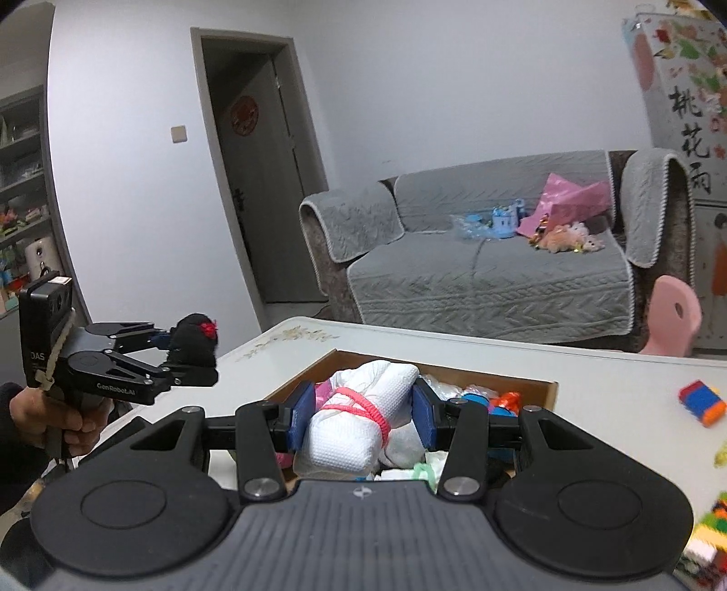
The surface at (241,77) is less than 4 metres from camera, true?
=> yep
What's the depth of the surface at (611,372) in this frame?
=> 0.35 metres
Distance of the surface at (512,129) from the lens?
=> 1.37 metres
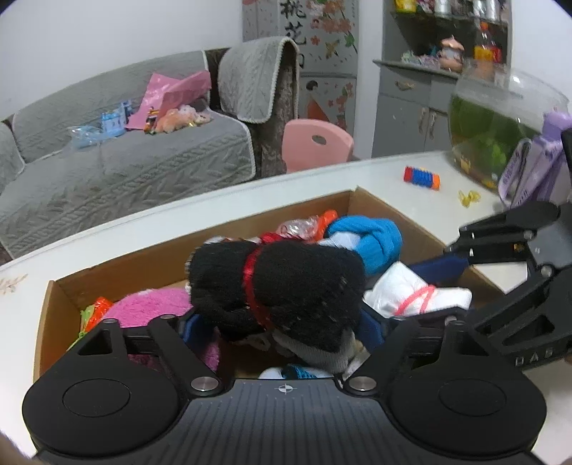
The surface at (339,321) is less than 0.05 metres from camera, true?
=> nope
What's the depth of the surface at (343,62) in this frame?
=> 1.13 metres
Distance of the surface at (321,24) from the lens?
=> 0.96 metres
